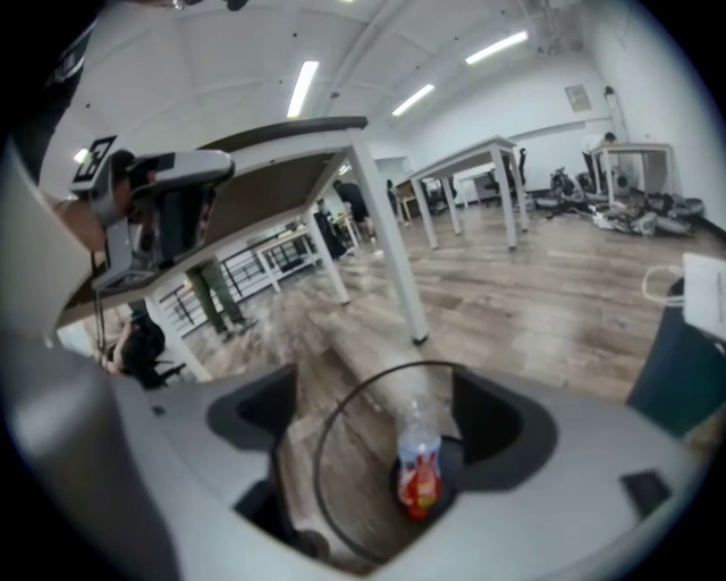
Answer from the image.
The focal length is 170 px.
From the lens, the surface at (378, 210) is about 16.9 in away.
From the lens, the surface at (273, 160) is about 11.6 in away.
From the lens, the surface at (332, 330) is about 36.2 in away.
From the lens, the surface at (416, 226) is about 137.6 in away.
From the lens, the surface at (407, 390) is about 17.6 in away.
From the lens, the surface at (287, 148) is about 11.8 in away.
